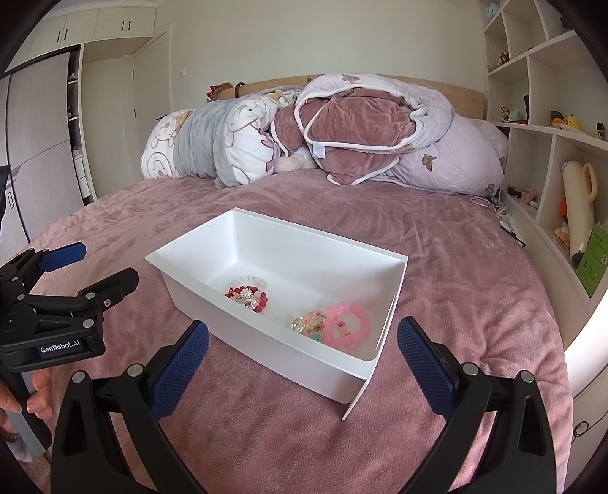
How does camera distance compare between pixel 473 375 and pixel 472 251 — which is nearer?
pixel 473 375

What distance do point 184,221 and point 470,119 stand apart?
44.70 inches

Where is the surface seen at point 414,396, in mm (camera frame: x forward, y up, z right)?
(199, -157, 121)

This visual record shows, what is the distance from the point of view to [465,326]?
0.27 m

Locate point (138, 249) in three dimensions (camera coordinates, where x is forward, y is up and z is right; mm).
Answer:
(408, 8, -352)

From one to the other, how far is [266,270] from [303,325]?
0.436 ft

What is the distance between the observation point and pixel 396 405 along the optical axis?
194 millimetres

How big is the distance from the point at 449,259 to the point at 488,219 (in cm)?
31.8

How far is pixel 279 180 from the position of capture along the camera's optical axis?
72.7 cm

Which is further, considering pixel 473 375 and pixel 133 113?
pixel 133 113

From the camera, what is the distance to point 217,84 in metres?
1.42

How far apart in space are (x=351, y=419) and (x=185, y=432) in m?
0.17

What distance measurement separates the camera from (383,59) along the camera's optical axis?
3.046ft

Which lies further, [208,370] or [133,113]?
[133,113]

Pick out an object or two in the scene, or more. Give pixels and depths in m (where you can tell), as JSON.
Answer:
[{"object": "red bracelet", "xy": [247, 295]}, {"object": "white bin", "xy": [213, 243], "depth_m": 0.363}, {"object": "pink bedspread", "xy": [437, 243], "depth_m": 0.473}, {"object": "pink bracelet", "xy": [348, 324]}]

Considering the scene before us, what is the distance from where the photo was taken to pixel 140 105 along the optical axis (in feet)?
6.06

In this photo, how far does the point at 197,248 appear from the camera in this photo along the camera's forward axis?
333 millimetres

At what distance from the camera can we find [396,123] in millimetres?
670
